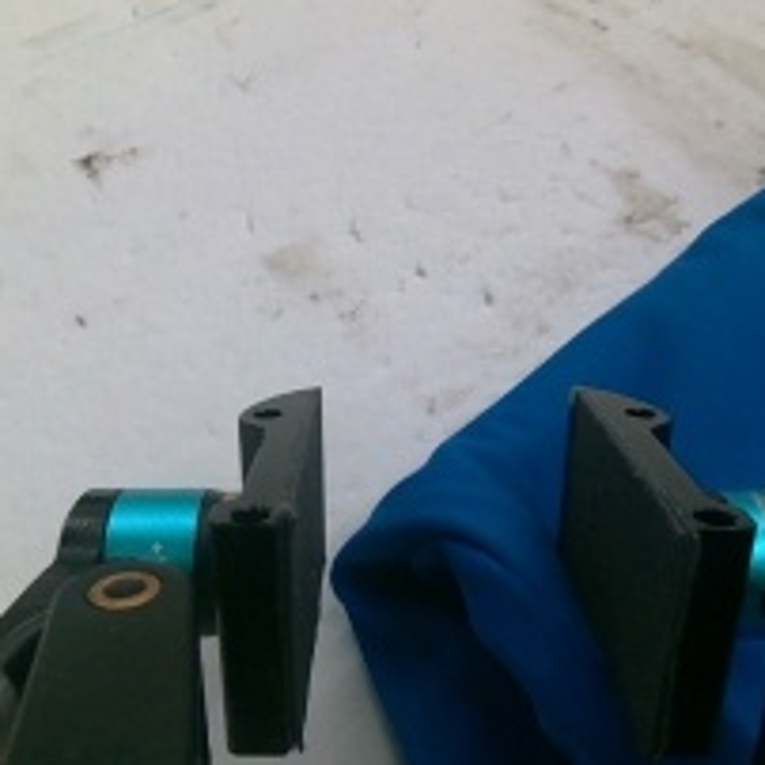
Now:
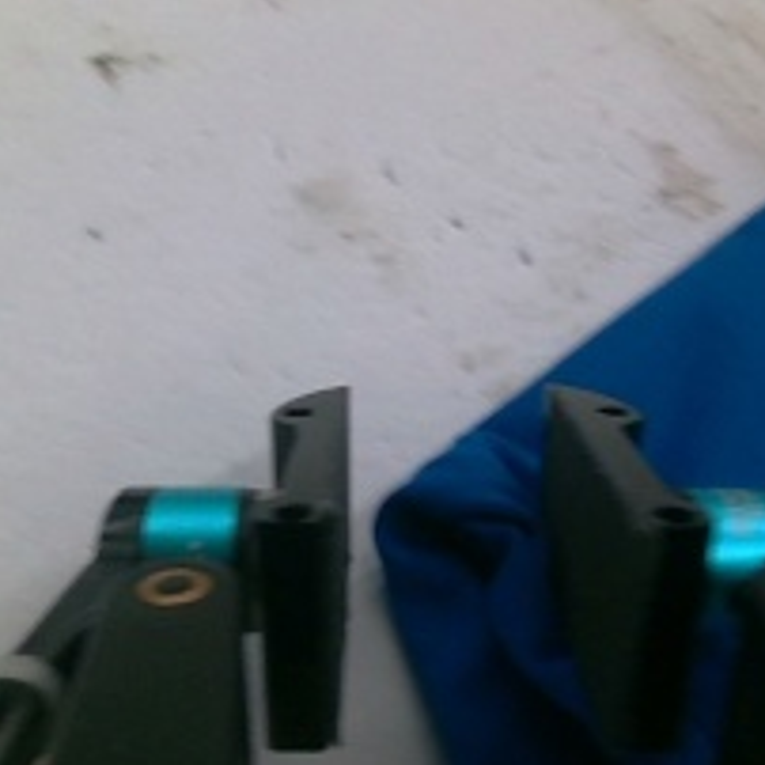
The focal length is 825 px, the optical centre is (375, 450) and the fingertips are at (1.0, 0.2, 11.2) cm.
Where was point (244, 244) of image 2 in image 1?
[217, 315]
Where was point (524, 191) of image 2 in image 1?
[486, 233]
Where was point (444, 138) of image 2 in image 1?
[407, 192]
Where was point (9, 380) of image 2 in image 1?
[6, 464]
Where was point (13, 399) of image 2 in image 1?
[8, 481]
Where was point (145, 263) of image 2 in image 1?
[127, 343]
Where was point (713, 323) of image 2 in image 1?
[686, 330]
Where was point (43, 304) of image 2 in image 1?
[36, 391]
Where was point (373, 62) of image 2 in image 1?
[337, 128]
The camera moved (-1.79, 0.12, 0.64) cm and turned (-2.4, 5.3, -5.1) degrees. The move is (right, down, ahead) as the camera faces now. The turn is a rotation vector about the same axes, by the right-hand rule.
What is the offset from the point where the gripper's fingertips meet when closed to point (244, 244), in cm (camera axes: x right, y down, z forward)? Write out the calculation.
Match in image 1: (217, 315)
Lens distortion: small
With the camera's turn undone = (217, 315) rotated by (2.4, -5.3, 5.1) degrees = (149, 258)
Shift in x = 149 - 244 = -95 px
Pixels from centre = 149 - 375 = -226 px
Depth = (focal length * move right - pixels from centre * move ahead) / shift = (825 * (-1.79) - (-226) * 0.64) / (-95) = (-1476.75 - (-144.64)) / (-95) = -1332.11 / (-95) = 14.0 cm
Right of the camera = (x - centre x) * depth / focal length = (244 - 375) * 14.0 / 825 = -2.2 cm
Down from the camera = (y - centre y) * depth / focal length = (244 - 450) * 14.0 / 825 = -3.5 cm
Offset = (right, down, depth) - fingertips = (-2.2, -3.5, 14.0) - (1.0, 0.2, 11.2) = (-3.2, -3.7, 2.8) cm
Between the fingers? no
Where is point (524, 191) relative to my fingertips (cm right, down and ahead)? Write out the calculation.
Match in image 1: (486, 233)
Lens distortion: small
With the camera's turn undone = (486, 233) rotated by (2.4, -5.3, 5.1) degrees = (430, 205)
Shift in x = 430 - 524 = -94 px
Pixels from centre = 430 - 375 = 55 px
Depth = (focal length * move right - pixels from centre * move ahead) / shift = (825 * (-1.79) - 55 * 0.64) / (-94) = (-1476.75 - 35.2) / (-94) = -1511.95 / (-94) = 16.1 cm
Right of the camera = (x - centre x) * depth / focal length = (524 - 375) * 16.1 / 825 = 2.9 cm
Down from the camera = (y - centre y) * depth / focal length = (191 - 450) * 16.1 / 825 = -5.1 cm
Offset = (right, down, depth) - fingertips = (2.9, -5.1, 16.1) - (1.0, 0.2, 11.2) = (1.9, -5.3, 4.9) cm
Between the fingers? no
